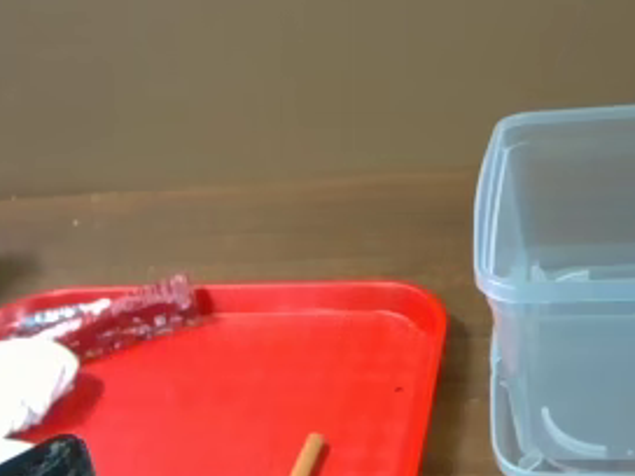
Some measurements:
<question>Is the surface at (309, 374) more in the foreground than the surface at (428, 246)? (yes/no)</question>
<answer>yes</answer>
<question>camera to the surface at (169, 64) distance pls
Use a full sentence.</question>
<answer>Measured from the camera, the surface at (169, 64) is 642 mm away.</answer>
<question>The surface at (239, 311): less than 700 mm from camera? (yes/no)</question>
<answer>yes</answer>
<question>What's the camera depth reading for the surface at (589, 120)? Use a full sentence.</question>
<answer>The distance between the lens and the surface at (589, 120) is 396 mm.</answer>
